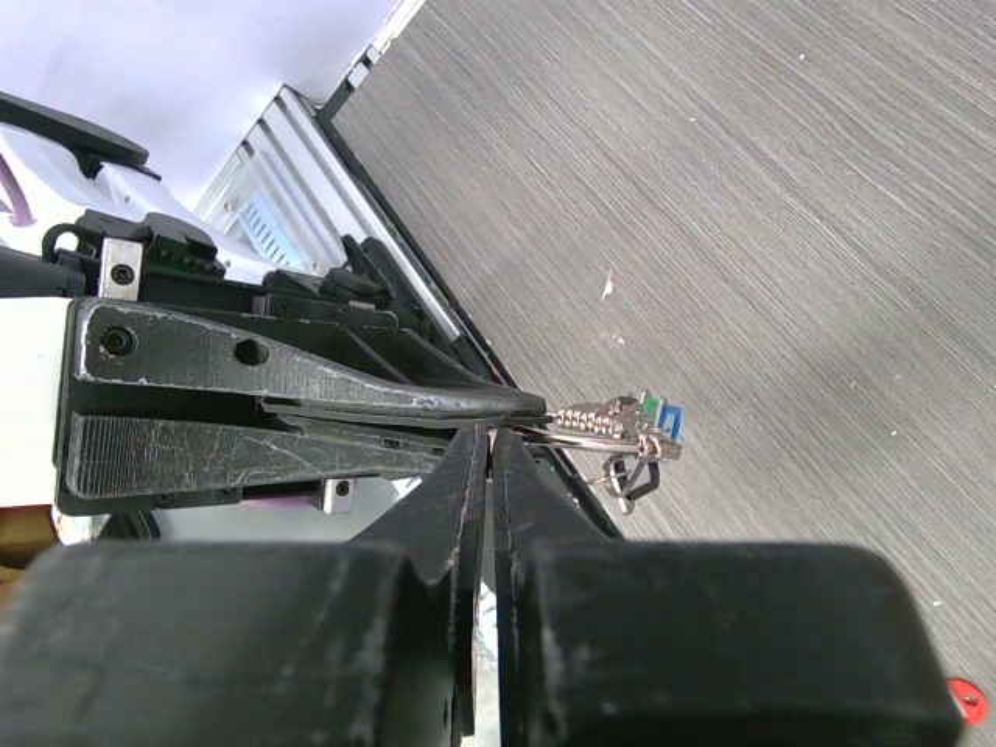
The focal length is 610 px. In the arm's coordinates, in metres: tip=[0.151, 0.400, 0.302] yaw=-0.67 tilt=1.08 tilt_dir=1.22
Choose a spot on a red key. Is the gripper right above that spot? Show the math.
Red key: at (968, 701)
Spot straight below the gripper: (713, 447)
Gap right in the picture ~ 0.082 m
Gap up in the picture ~ -0.012 m
Picture right, in the arm's axes = (cos(yaw), sin(yaw)) = (cos(-0.67), sin(-0.67)) = (0.784, -0.621)
Picture up, in the arm's axes = (-sin(yaw), cos(yaw)) = (0.621, 0.784)
Move = gap right * picture right + gap up * picture up = 0.082 * (0.784, -0.621) + (-0.012) * (0.621, 0.784) = (0.057, -0.060) m
Goal = tip + move = (0.151, 0.400) + (0.057, -0.060) = (0.208, 0.340) m
Distance to move = sqrt(0.057**2 + (-0.060)**2) = 0.083 m
Lined up (within 0.02 m)? 0.083 >= 0.02, so no
